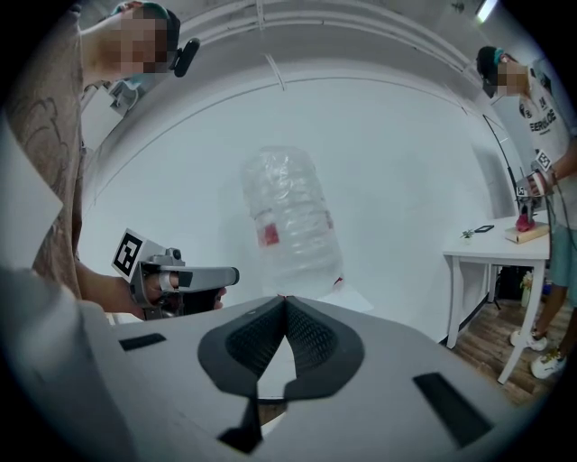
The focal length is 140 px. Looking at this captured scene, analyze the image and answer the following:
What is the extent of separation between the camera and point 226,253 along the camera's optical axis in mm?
632

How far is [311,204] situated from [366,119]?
826 mm

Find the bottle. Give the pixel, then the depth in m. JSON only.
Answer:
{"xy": [288, 220], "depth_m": 0.366}

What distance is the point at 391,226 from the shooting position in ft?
1.979

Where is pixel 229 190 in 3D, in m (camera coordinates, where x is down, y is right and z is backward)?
(-0.194, -0.315, -0.667)

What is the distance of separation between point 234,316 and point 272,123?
93.6 cm

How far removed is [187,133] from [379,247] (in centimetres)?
144.3

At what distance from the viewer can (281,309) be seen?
99mm

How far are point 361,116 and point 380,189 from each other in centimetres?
52.0

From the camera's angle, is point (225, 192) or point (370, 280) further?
point (225, 192)

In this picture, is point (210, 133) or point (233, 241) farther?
point (210, 133)

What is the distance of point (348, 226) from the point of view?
0.616m

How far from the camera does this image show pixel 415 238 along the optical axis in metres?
0.587

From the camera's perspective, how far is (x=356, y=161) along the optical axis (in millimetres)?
647

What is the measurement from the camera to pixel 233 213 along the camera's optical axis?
2.141 feet

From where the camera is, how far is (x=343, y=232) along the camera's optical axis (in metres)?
0.615

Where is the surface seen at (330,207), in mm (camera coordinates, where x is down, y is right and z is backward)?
(-95, 195, -630)
